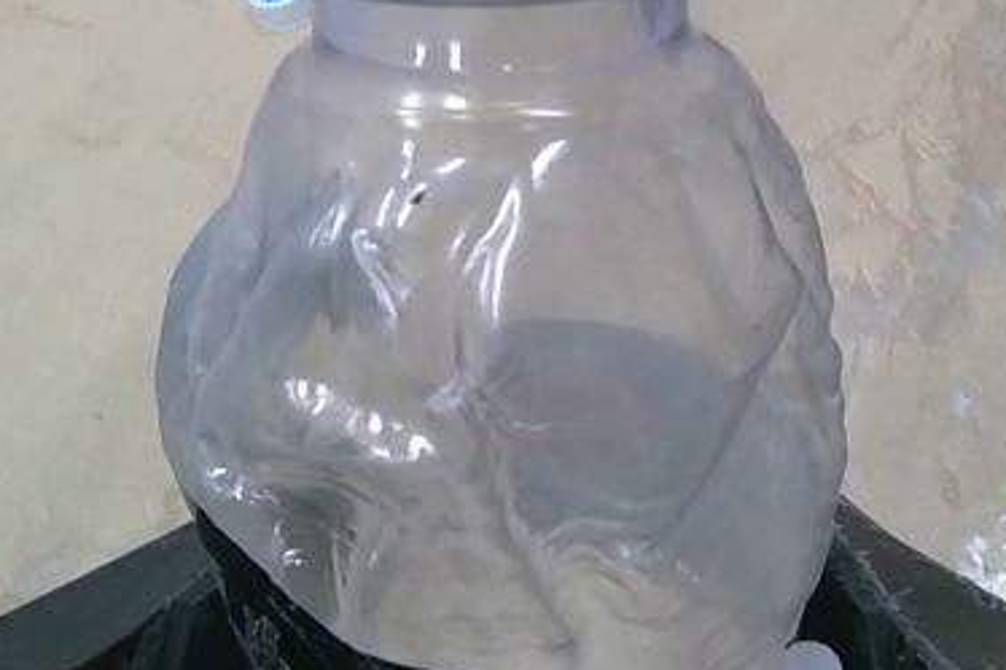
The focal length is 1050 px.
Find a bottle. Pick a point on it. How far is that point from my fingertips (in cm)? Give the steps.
Where the fingertips would meet: pixel (553, 472), depth: about 14.8 cm
Bottle: pixel (501, 359), depth: about 7.0 cm
Ahead = object depth - fingertip depth = 7.0 - 14.8 = -7.8 cm
Right of the fingertips: about 0.1 cm
Down from the fingertips: about -2.0 cm
Total distance = sqrt(ahead^2 + right^2 + down^2) = sqrt((-7.8)^2 + 0.1^2 + (-2.0)^2) = 8.1 cm
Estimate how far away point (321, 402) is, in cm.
7.2
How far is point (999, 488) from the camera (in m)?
0.336
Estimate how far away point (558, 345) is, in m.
0.071
